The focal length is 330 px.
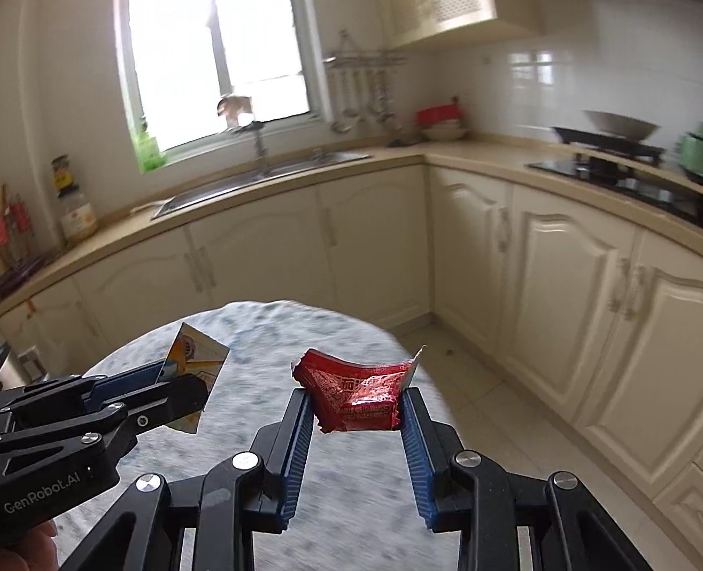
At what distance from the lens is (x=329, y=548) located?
0.172 meters

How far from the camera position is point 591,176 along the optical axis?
67.7cm

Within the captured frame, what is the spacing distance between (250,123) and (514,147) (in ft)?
3.584

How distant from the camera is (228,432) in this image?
277 millimetres

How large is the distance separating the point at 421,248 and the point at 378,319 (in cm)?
33.1

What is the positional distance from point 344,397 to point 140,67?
1.716 m

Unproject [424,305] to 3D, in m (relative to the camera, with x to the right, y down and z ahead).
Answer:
(0.310, 0.084, 1.386)

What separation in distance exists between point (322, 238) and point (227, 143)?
0.689 m

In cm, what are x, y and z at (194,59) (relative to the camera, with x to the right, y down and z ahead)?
(-72.2, -107.4, 114.1)

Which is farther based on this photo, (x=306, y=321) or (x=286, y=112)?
(x=286, y=112)

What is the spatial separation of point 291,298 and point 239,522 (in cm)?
108.1

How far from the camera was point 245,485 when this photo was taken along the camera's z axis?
67 millimetres

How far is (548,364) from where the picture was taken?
848 mm

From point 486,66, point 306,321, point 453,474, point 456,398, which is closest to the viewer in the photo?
point 453,474

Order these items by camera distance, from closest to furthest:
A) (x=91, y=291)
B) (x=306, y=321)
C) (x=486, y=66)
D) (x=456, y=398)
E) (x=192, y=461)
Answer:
(x=192, y=461) → (x=306, y=321) → (x=91, y=291) → (x=456, y=398) → (x=486, y=66)

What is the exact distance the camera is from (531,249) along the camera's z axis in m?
0.805

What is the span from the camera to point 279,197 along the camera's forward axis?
0.965 metres

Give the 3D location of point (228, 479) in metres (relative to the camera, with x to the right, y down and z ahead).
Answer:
(-0.030, 0.047, 0.066)

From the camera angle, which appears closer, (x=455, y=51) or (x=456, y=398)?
(x=456, y=398)

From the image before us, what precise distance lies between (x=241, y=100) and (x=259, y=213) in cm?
54.3

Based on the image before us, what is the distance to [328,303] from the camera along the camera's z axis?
118.8cm

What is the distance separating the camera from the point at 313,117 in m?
1.478
